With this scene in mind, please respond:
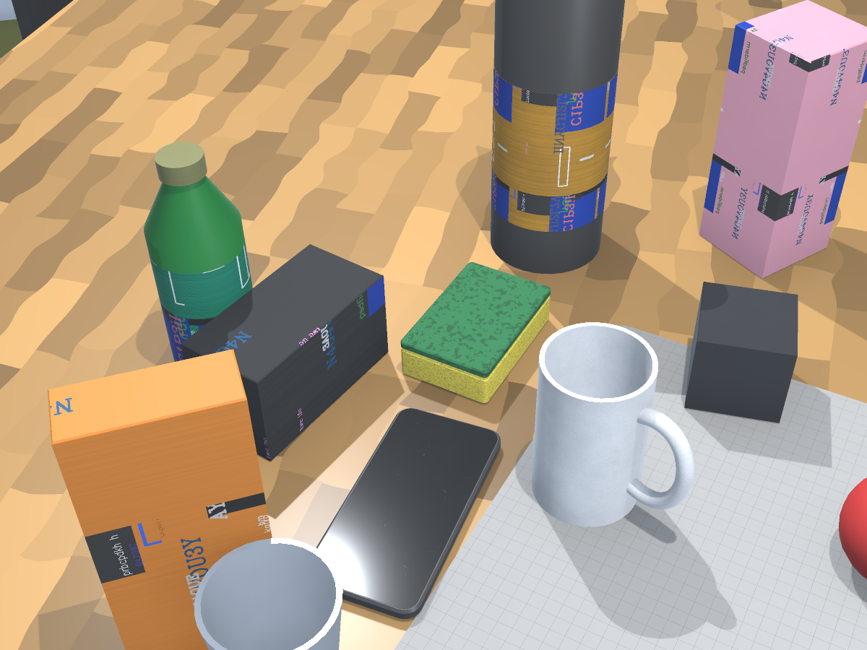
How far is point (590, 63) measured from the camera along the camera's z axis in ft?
2.396

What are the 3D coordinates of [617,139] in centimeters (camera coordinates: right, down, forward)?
(16.7, -16.8, 98.9)

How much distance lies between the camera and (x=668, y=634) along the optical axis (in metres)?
0.596

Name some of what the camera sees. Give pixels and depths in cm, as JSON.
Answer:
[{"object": "box", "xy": [784, 135], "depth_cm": 75.7}, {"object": "sponge", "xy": [475, 331], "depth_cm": 74.5}]

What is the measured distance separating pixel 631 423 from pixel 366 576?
0.173m

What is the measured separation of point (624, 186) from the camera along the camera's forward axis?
931mm

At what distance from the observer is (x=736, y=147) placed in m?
0.802

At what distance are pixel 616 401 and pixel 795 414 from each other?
0.644ft

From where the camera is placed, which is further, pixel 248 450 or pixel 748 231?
pixel 748 231

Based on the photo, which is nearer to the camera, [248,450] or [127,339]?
[248,450]

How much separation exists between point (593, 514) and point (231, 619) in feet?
0.732

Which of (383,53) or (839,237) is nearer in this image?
(839,237)

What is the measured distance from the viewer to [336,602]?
1.665ft

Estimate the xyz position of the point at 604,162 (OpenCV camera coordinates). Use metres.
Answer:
(0.126, -0.119, 0.800)

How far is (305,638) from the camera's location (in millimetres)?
571

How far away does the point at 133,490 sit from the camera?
0.493 m

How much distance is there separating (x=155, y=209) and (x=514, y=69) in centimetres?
25.8

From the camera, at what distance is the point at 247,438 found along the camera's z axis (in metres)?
0.494
